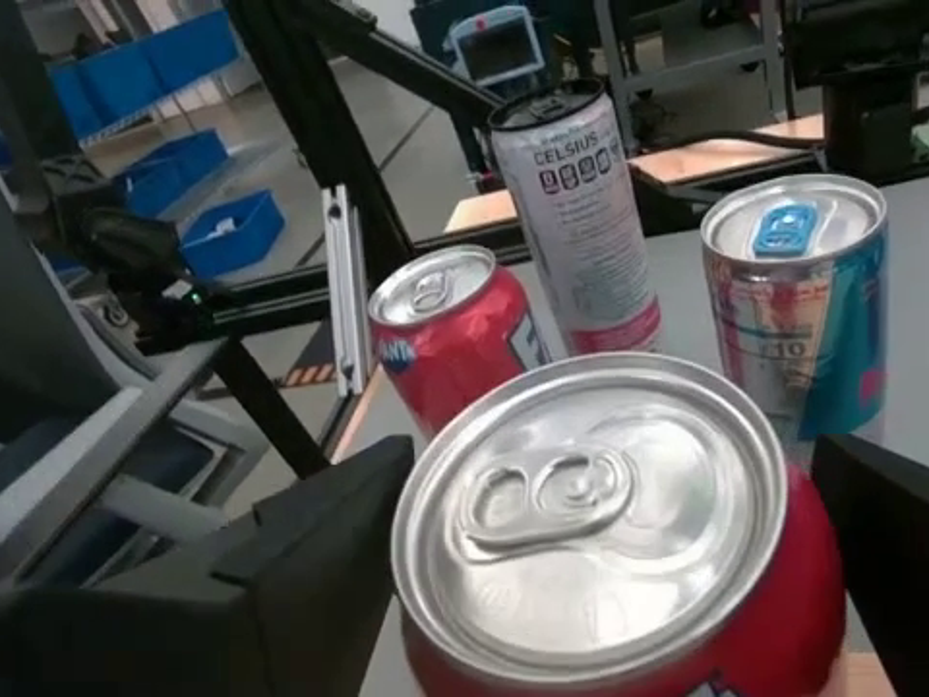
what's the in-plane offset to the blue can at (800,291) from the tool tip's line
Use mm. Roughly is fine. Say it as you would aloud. Sixty-one millimetres right, eleven millimetres up
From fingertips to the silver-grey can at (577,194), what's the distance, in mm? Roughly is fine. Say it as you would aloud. One hundred eighty-eight millimetres
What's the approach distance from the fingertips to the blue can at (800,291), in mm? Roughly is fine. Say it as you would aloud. Seventy-two millimetres
